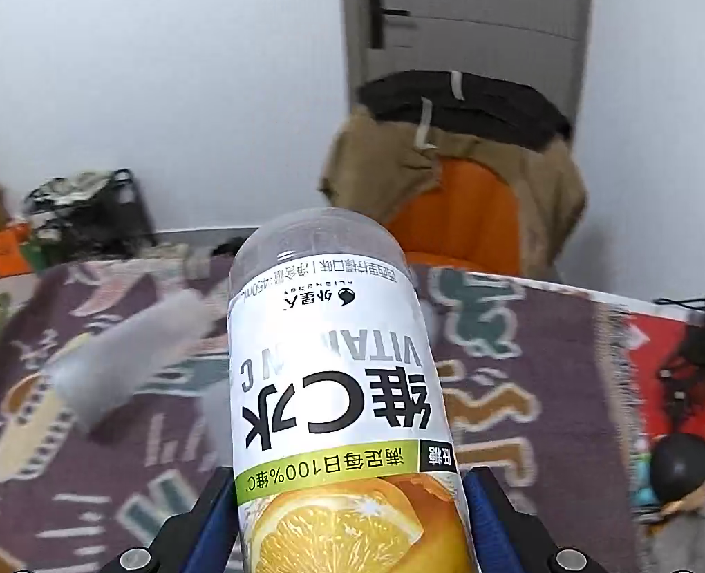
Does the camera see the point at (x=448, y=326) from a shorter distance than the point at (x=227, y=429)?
no
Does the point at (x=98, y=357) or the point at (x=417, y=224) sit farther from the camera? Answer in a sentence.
For the point at (x=98, y=357) versus the point at (x=417, y=224), the deeper object is the point at (x=417, y=224).
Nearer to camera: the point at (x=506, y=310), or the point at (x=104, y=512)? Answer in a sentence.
Looking at the point at (x=506, y=310) and the point at (x=104, y=512), what sits nearer the lens is the point at (x=104, y=512).
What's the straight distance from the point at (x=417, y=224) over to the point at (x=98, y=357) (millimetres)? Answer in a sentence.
In the real scene, the point at (x=417, y=224) and the point at (x=98, y=357) are separated by 860mm, point to point.
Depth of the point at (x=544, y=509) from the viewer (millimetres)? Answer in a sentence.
Relative to the camera, the point at (x=544, y=509) sits at a depth of 285mm.
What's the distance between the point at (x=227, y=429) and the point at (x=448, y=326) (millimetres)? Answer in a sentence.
The estimated distance from the point at (x=448, y=326) to the point at (x=227, y=429) is 260mm.
